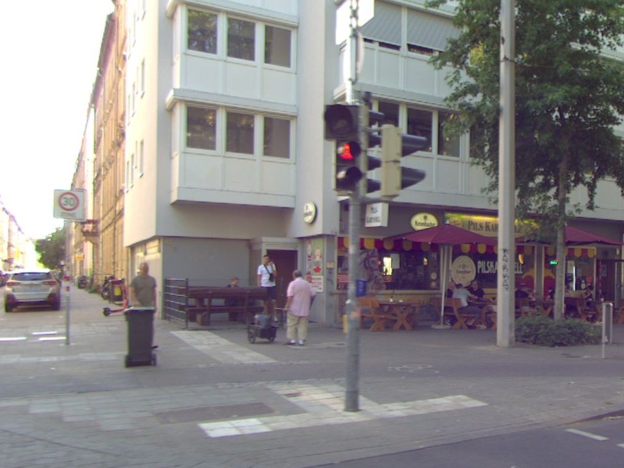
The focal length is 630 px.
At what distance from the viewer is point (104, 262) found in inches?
1647

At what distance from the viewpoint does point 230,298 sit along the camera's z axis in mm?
18772

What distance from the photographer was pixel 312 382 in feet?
28.1

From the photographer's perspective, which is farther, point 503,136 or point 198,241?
point 198,241

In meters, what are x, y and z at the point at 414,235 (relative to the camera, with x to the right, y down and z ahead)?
(2.76, 0.04, 16.86)

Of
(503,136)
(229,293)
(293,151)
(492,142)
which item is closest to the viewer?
(503,136)

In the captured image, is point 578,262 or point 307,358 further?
point 578,262

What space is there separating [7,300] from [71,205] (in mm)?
13590

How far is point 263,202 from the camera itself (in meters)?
20.0

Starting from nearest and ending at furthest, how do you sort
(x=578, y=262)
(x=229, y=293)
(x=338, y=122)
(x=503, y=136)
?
(x=338, y=122)
(x=503, y=136)
(x=229, y=293)
(x=578, y=262)

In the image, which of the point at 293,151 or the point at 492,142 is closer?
the point at 492,142

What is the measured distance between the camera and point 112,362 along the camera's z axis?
10.7 meters

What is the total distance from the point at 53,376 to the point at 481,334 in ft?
30.3

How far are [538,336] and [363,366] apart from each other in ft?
18.5

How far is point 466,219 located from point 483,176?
5.08ft

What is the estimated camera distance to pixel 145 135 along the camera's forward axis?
21.3 metres

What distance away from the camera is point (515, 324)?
1424cm

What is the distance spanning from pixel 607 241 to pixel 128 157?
61.8ft

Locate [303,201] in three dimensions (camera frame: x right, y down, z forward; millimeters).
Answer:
(-182, -897, 18420)

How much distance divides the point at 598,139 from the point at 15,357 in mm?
12899

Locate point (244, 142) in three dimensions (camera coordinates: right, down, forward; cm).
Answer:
(-195, -262, 1962)

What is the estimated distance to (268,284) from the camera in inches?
725

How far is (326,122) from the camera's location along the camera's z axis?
7088 mm
